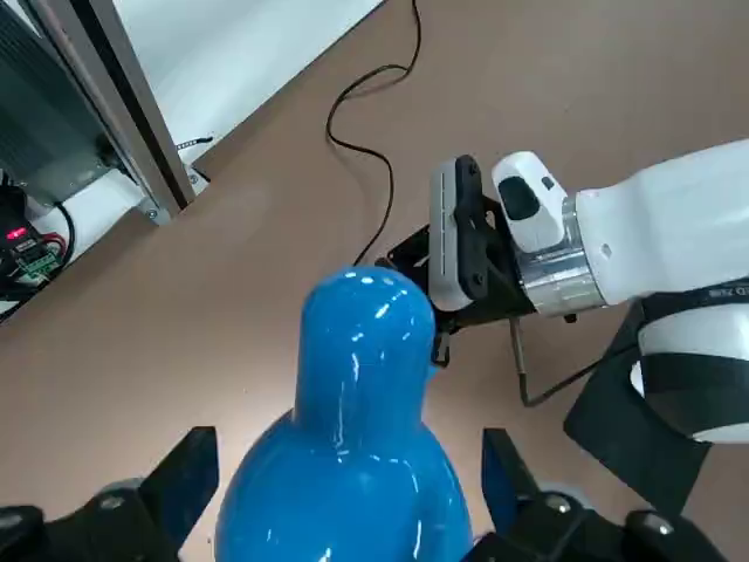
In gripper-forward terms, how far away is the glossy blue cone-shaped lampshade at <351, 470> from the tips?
0.010m

